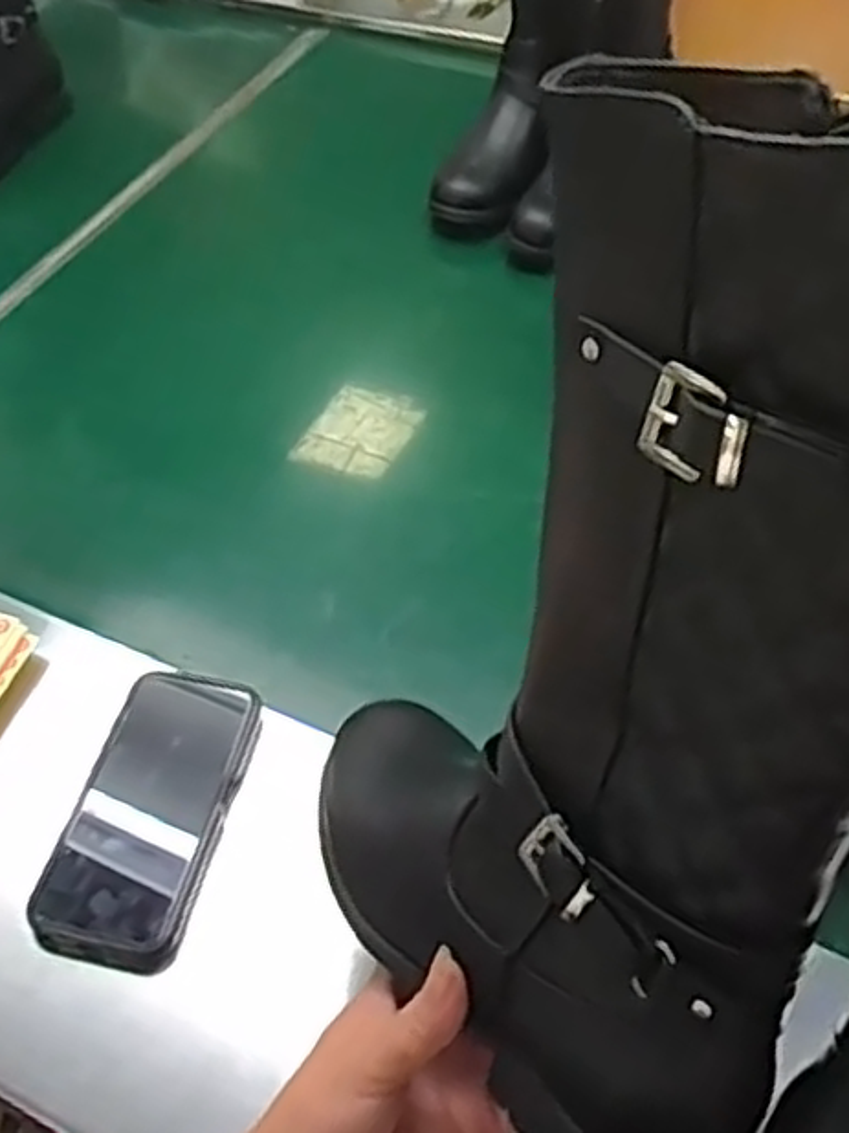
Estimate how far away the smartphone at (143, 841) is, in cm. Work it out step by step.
Opposite edges: (197, 676), (89, 963)
Real span across the view ≈ 16.9 cm
Span in the image = √((197 − 89)² + (963 − 676)²) = 307 px
Focal length ≈ 1110 px
Depth = focal length × real span ÷ span in the image = 1110 × 16.9 ÷ 307 = 61.1 cm
